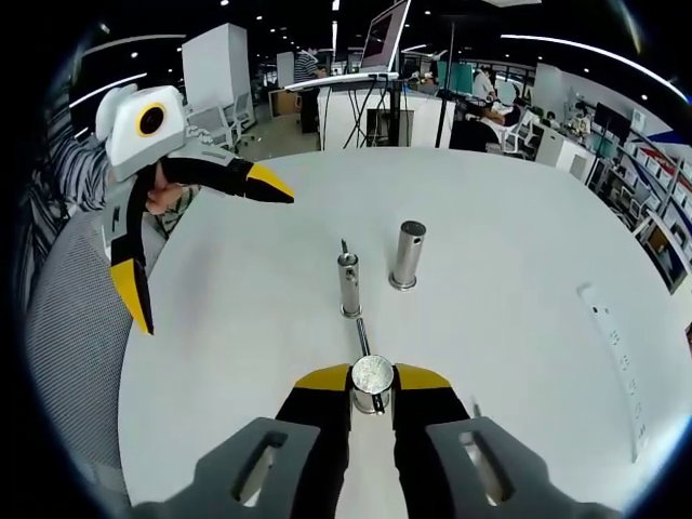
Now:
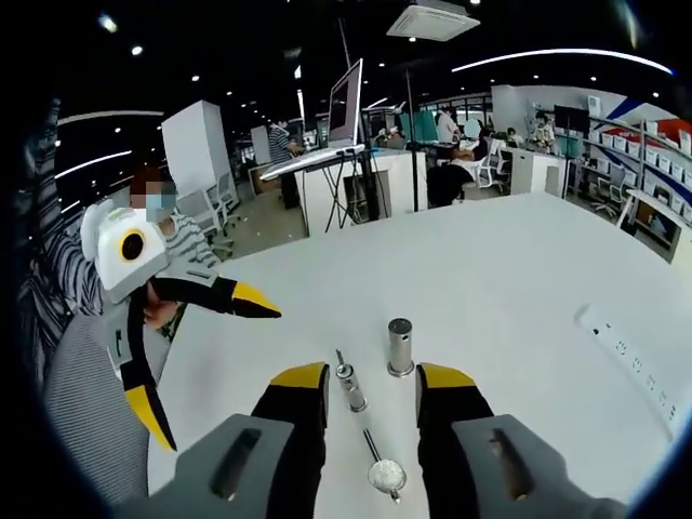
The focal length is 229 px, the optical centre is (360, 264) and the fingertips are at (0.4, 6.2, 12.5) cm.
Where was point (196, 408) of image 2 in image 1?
[183, 305]
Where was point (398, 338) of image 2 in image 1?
[409, 241]
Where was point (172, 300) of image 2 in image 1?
[180, 182]
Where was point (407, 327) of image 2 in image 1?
[421, 230]
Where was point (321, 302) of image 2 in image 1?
[331, 204]
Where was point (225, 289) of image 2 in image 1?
[240, 169]
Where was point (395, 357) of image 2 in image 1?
[399, 266]
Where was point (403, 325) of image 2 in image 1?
[417, 228]
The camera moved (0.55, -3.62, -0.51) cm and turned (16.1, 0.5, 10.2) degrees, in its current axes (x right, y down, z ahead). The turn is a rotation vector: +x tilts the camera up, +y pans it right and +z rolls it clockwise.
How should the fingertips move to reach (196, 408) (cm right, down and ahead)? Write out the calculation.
Same point in image 1: (183, 305)
Lens distortion: too large to triangulate
Depth by eye ≈ 17.3 cm
Right of the camera ≈ -19.1 cm
Down from the camera ≈ 16.8 cm
From the fingertips = (right, down, depth) - fingertips = (-19.1, 16.8, 17.3) - (0.4, 6.2, 12.5) = (-19.5, 10.6, 4.8) cm
Between the fingers? no
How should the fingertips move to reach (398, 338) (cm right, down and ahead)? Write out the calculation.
Same point in image 1: (409, 241)
Lens distortion: too large to triangulate
Depth by eye ≈ 17.6 cm
Right of the camera ≈ 3.1 cm
Down from the camera ≈ 6.0 cm
From the fingertips = (right, down, depth) - fingertips = (3.1, 6.0, 17.6) - (0.4, 6.2, 12.5) = (2.7, -0.2, 5.1) cm
Between the fingers? no
